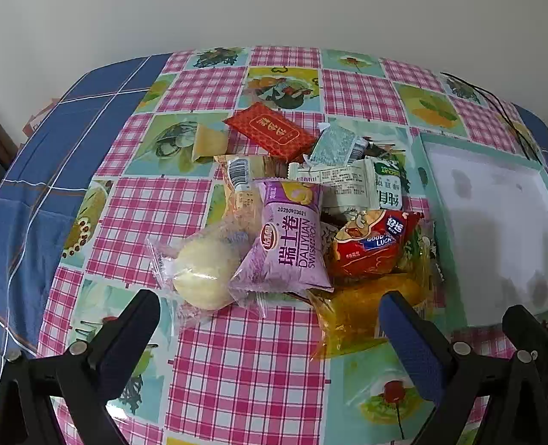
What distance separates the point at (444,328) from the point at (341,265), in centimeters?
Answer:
It's about 13.4 cm.
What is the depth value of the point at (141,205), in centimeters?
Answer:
Looks like 26.3 cm.
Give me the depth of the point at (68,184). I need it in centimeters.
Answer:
Roughly 28.2 cm from the viewpoint.
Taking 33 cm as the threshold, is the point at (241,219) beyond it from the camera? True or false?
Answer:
False
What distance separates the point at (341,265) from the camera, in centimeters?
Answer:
Roughly 17.8 cm from the viewpoint.
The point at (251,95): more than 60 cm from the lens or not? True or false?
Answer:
False
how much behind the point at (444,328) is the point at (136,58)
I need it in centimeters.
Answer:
Something like 27.1 cm.
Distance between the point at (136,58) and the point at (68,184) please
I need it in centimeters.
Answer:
roughly 37.9 cm
